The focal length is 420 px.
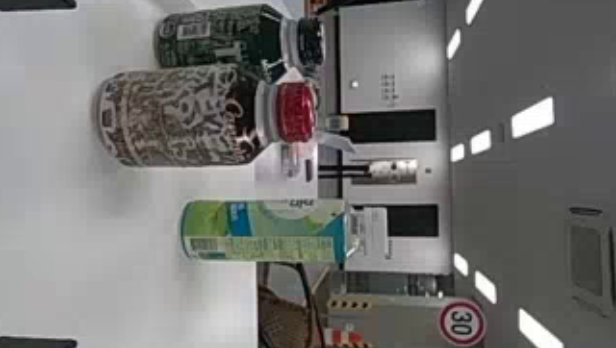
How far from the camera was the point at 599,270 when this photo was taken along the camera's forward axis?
9.767 ft

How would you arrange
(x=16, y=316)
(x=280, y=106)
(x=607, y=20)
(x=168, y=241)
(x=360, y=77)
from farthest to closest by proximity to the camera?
1. (x=360, y=77)
2. (x=607, y=20)
3. (x=168, y=241)
4. (x=280, y=106)
5. (x=16, y=316)

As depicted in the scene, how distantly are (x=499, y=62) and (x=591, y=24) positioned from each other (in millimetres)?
1693

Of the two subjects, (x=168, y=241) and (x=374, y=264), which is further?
(x=374, y=264)

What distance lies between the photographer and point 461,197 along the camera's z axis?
622.2cm

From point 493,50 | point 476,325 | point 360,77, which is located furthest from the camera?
point 360,77

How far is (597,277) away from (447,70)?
14.000 ft

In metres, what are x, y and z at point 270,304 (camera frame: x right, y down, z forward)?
(-0.133, 0.456, 1.452)

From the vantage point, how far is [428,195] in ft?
21.920

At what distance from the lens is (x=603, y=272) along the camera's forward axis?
2932 millimetres

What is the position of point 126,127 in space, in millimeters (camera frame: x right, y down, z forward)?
(-110, -28, 245)

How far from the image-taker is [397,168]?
671.2 cm

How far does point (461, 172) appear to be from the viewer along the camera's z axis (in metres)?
6.219

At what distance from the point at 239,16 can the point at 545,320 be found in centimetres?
423.2

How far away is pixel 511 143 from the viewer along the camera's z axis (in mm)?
4449

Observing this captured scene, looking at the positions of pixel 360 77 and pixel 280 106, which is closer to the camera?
pixel 280 106

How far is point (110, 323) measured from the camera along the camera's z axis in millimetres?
258

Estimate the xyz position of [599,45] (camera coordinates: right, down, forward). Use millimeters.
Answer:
(2010, -894, 2975)

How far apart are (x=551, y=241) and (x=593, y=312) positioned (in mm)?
704

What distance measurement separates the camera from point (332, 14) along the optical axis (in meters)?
6.712

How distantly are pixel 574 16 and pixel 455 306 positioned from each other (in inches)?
101.42

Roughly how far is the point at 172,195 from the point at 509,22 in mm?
4937

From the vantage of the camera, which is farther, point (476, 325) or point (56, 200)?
point (476, 325)
